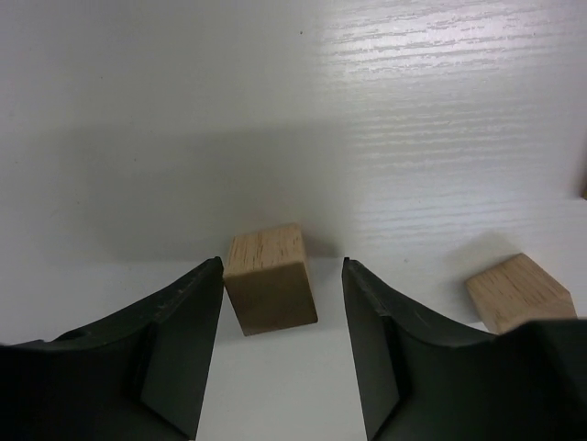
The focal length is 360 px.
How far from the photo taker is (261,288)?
0.130 m

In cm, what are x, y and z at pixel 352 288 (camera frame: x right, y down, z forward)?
(2.0, 2.4, 12.7)

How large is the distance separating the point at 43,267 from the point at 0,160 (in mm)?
49

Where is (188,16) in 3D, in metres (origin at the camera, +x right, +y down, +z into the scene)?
(-0.036, -0.068, 0.118)

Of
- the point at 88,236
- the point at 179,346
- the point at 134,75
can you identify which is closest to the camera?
the point at 179,346

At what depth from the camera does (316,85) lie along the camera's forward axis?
12.9 cm

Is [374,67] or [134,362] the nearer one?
[134,362]

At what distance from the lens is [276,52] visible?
124mm

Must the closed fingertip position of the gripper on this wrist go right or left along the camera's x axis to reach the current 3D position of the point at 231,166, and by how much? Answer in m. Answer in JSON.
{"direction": "left", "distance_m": 0.019}

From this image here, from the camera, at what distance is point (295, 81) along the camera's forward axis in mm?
128

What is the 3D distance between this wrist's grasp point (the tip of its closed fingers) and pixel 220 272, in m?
0.025

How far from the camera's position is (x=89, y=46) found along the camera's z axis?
12.1 cm

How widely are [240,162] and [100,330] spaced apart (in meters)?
0.081

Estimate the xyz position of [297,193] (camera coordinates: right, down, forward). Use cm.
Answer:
(0.0, -1.1, 14.7)

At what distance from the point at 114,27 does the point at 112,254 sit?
0.294ft

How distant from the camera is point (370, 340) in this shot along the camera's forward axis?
0.345 feet

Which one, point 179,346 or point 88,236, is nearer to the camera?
point 179,346

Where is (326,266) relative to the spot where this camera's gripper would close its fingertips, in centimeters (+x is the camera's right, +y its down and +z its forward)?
(2.0, 0.2, 1.3)

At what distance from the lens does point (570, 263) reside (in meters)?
0.166

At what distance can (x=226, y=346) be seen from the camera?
181 millimetres

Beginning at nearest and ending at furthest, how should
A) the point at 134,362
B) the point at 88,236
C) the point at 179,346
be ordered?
the point at 134,362 → the point at 179,346 → the point at 88,236

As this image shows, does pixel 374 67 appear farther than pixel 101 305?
No

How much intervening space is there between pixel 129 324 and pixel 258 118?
84 millimetres

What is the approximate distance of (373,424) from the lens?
0.334 feet

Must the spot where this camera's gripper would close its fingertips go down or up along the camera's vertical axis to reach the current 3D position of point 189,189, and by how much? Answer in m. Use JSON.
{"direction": "up", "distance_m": 0.031}

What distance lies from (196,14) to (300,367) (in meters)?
0.165

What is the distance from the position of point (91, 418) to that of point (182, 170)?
9.6 cm
